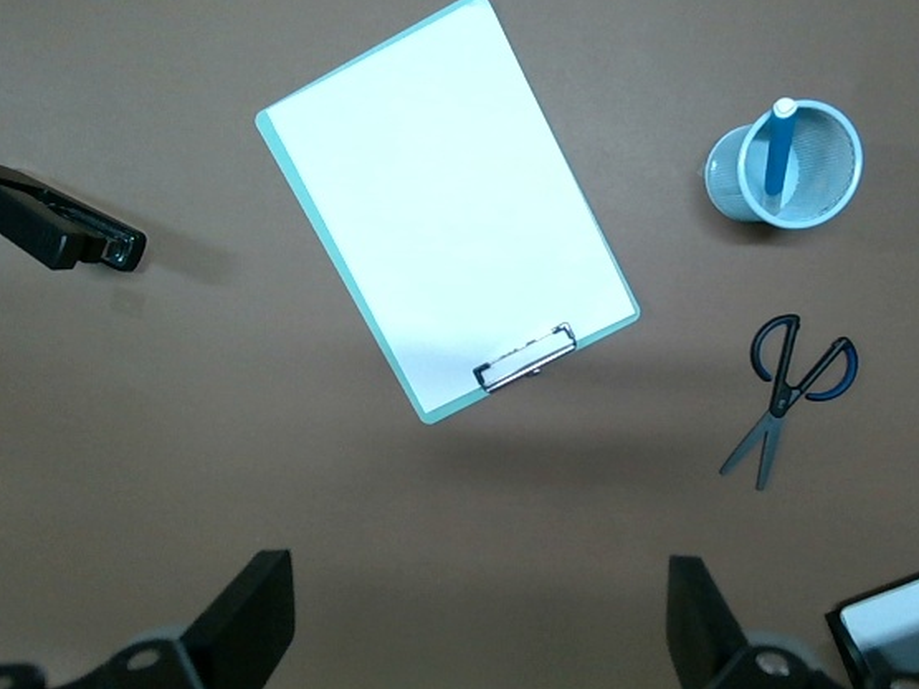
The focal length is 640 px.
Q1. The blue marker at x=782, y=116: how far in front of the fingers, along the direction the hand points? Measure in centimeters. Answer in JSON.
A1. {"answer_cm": 28.4}

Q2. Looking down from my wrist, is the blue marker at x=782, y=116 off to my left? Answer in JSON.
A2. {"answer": false}

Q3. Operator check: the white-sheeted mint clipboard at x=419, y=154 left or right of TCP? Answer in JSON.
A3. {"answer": "left"}

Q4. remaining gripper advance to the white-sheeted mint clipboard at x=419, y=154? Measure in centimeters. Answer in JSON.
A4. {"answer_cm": 40.8}

